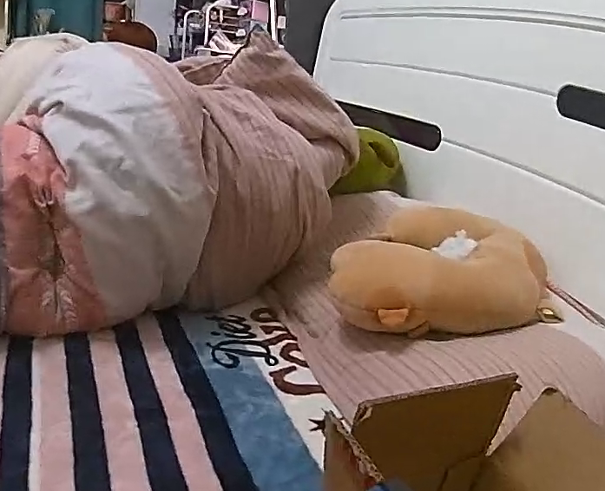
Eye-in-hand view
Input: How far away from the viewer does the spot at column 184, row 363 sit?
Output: Approximately 610 mm.
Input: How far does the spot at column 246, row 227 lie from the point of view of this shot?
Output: Approximately 668 mm.
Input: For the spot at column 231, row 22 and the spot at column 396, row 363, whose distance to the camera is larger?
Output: The spot at column 231, row 22.
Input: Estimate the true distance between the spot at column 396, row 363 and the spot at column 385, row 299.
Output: Approximately 67 mm.
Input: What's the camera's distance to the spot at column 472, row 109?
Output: Approximately 981 mm.
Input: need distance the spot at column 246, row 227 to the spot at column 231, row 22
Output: Approximately 1703 mm.
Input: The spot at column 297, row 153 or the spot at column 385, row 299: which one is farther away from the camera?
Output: The spot at column 297, row 153.
